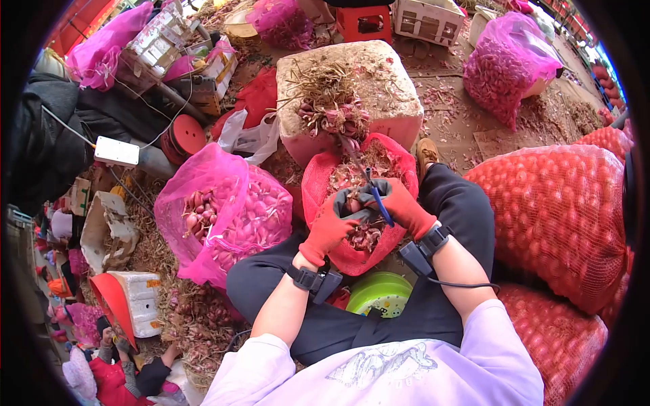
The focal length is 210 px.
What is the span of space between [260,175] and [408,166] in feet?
1.38

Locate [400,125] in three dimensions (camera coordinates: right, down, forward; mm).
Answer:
(242, -230, 586)

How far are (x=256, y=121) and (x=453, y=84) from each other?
1.14m

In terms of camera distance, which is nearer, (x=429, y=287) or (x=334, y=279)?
(x=334, y=279)

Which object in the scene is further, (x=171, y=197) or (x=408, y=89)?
(x=408, y=89)

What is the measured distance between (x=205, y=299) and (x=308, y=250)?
0.71 m

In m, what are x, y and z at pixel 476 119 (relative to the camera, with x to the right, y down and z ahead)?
(0.842, -0.434, 0.840)

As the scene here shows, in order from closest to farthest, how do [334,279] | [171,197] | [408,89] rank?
[334,279], [171,197], [408,89]

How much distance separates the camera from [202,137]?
1.03 metres

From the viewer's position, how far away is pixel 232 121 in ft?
2.76

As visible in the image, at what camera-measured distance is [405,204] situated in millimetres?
338

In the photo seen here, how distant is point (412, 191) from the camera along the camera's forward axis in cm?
46.8

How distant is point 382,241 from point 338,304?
28.5cm

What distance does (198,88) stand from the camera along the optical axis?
2.937 ft

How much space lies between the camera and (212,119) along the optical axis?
106.7cm

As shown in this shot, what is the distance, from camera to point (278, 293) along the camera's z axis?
32.9 centimetres

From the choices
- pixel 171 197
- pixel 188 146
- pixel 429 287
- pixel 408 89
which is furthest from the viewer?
pixel 188 146

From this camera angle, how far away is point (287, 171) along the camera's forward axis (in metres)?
0.90

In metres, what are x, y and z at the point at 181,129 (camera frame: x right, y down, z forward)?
(-0.744, -0.368, 0.867)

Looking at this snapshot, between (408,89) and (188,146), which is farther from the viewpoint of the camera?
(188,146)

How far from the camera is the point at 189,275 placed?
0.42 meters

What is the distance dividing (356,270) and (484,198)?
1.180 ft

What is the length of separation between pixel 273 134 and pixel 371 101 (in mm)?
470
